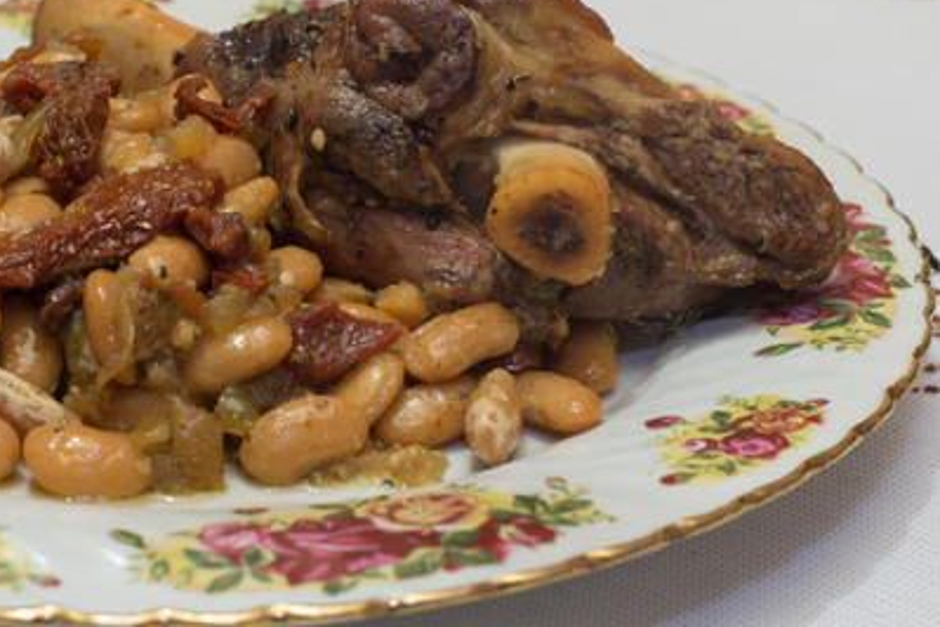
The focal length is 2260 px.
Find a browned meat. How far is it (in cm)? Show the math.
Location: (486, 88)
Endpoints: (189, 45), (839, 243)
Apparent span = √((839 - 189)² + (243 - 45)²) = 679 px
Physical span ≈ 13.2 cm
Distance = focal length × physical span / apparent span = 2260 × 13.2 / 679 = 43.9 cm
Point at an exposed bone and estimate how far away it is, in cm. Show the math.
Location: (552, 210)
Endpoints: (517, 142), (587, 281)
Apparent span = √((587 - 517)² + (281 - 142)²) = 156 px
Physical span ≈ 2.9 cm
Distance = focal length × physical span / apparent span = 2260 × 2.9 / 156 = 42.0 cm
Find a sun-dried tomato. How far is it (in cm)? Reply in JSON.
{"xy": [97, 227], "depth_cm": 42.3}
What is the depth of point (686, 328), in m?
0.450
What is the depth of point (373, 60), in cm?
43.6
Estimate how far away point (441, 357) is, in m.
0.420
